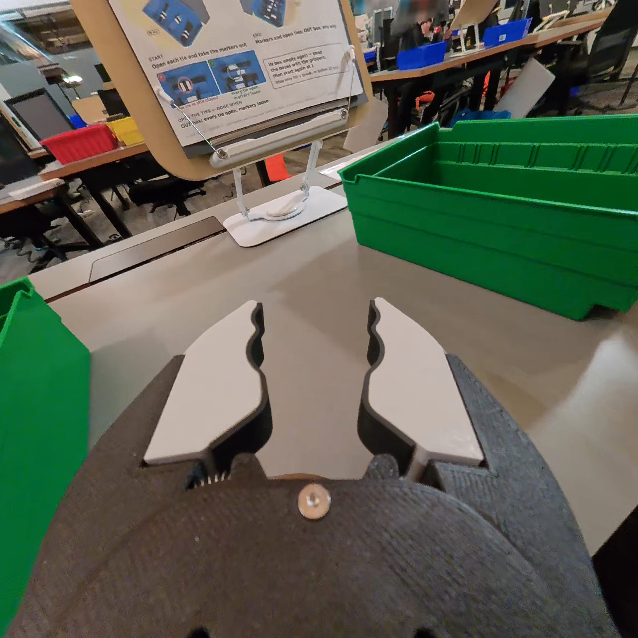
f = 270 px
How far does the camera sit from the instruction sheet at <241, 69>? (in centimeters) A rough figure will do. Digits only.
34
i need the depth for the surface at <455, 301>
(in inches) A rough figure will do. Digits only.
11
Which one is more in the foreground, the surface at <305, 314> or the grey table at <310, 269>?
surface at <305, 314>
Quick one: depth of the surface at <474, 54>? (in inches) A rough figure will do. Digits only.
74
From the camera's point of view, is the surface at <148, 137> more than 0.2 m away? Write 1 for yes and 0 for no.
1
